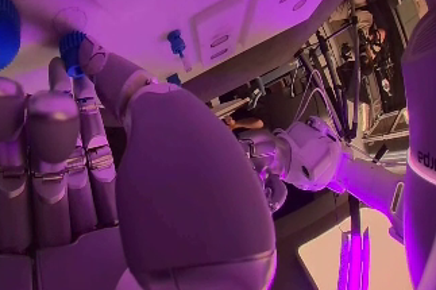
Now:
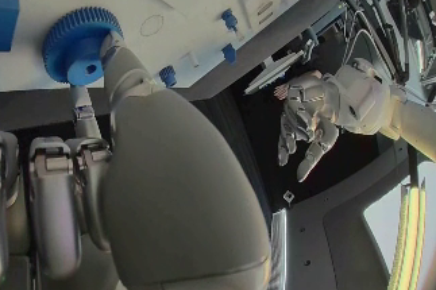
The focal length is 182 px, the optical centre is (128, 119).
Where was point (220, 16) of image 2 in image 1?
[166, 36]
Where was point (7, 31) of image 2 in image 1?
moved
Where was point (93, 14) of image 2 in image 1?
out of view
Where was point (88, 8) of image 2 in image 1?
out of view
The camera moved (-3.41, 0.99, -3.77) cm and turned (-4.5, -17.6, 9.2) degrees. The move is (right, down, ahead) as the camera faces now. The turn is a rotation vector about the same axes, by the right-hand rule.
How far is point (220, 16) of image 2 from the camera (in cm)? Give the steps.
Same point in image 1: (166, 36)
Lens distortion: too large to triangulate
Depth by eye ~ 18.1 cm
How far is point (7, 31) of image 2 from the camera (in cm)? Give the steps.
Same point in image 1: it moved, so can't triangulate
Depth by eye ~ 6.4 cm
